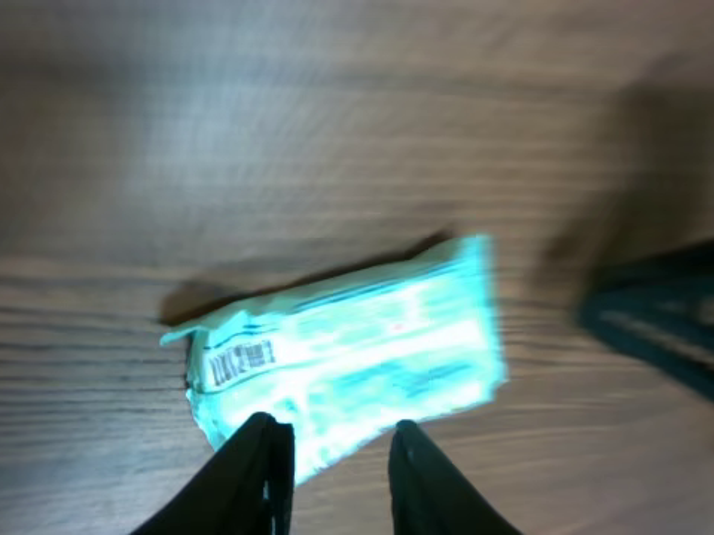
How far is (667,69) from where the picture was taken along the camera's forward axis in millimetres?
244

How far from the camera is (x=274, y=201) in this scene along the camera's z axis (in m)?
0.175

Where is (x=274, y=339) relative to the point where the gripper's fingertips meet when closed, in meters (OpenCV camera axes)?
(-0.024, -0.008, 0.077)

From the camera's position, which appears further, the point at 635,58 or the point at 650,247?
the point at 650,247

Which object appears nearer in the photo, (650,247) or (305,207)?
(305,207)

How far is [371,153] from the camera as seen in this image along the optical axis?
0.186 meters

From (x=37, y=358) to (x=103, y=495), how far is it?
0.199 feet

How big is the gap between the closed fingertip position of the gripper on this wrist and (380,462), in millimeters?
150

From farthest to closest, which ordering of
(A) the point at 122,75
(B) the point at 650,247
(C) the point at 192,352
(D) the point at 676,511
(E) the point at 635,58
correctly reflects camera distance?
(D) the point at 676,511 → (B) the point at 650,247 → (E) the point at 635,58 → (C) the point at 192,352 → (A) the point at 122,75

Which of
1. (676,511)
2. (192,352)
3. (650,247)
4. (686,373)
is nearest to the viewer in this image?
(192,352)

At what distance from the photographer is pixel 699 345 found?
0.189 meters

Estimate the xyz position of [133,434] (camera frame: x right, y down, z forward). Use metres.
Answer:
(-0.083, 0.062, 0.174)

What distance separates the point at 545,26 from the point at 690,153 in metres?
0.127

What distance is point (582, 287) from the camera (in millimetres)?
260

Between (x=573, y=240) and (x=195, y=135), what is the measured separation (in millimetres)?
188

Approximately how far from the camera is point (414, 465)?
0.074 metres

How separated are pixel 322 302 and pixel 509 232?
10.1 cm

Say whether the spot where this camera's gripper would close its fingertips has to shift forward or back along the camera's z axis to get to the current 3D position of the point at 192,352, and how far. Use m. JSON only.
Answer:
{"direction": "forward", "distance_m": 0.074}

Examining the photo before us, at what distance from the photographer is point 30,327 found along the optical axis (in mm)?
150

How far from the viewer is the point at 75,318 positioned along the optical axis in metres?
0.155

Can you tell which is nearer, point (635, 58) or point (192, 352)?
point (192, 352)

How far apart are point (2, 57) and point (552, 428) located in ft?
0.989

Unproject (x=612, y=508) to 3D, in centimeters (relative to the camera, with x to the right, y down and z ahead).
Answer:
(17.4, 16.5, 33.5)

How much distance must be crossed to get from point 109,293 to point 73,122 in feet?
0.181

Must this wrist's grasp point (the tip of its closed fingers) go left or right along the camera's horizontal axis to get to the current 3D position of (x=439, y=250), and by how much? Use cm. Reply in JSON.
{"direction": "right", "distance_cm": 4.0}

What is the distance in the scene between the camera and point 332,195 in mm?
184

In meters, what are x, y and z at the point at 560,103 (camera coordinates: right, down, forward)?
(0.091, -0.074, 0.221)
